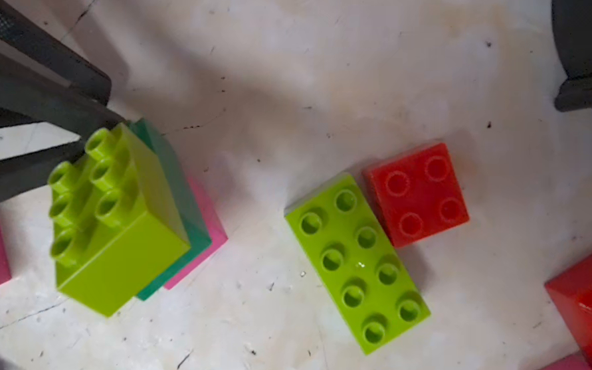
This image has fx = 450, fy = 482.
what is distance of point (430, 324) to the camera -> 20.8 cm
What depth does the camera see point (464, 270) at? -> 20.7 cm
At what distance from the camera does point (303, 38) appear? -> 19.8 cm
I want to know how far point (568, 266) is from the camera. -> 21.0 cm
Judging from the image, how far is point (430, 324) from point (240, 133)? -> 11.7 cm
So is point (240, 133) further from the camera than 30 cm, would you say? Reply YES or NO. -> NO
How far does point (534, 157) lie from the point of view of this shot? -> 20.6 cm
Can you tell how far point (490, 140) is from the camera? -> 20.5 cm
